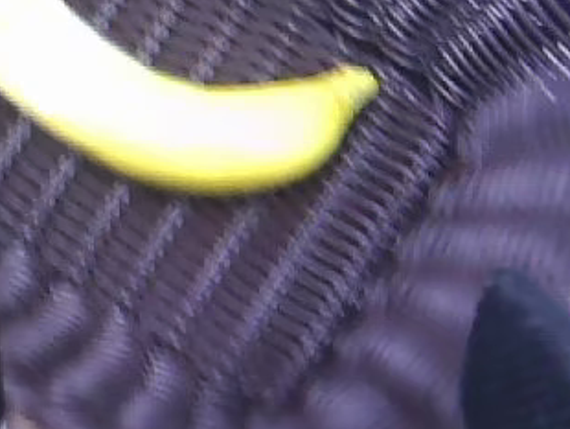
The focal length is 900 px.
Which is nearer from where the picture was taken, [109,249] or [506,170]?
[506,170]

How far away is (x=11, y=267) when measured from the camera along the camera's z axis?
11.35 inches

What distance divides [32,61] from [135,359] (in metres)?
0.100

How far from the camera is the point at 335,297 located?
306 mm

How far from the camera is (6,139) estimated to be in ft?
1.018

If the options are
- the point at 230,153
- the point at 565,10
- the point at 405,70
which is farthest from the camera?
the point at 405,70

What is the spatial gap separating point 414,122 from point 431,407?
11.9cm

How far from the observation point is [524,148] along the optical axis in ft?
0.877

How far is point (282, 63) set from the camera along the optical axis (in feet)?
1.038

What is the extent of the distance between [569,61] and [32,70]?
0.537ft

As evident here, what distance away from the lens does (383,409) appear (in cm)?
24.0

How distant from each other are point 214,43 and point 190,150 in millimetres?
52

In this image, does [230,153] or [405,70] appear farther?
[405,70]

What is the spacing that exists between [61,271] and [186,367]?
5.4cm

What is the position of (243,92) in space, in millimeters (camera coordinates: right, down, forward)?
(-14, -40, 295)

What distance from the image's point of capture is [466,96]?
30.5 centimetres

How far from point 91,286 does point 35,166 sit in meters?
0.046

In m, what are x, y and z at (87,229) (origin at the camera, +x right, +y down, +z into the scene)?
(-0.068, 0.005, 0.309)

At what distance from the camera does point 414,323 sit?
10.09 inches

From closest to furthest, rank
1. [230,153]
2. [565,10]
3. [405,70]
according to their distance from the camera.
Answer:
1. [565,10]
2. [230,153]
3. [405,70]

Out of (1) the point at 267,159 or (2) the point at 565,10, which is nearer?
(2) the point at 565,10

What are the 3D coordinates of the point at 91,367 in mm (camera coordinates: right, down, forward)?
(-54, 42, 250)

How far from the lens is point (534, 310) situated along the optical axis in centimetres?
10.9
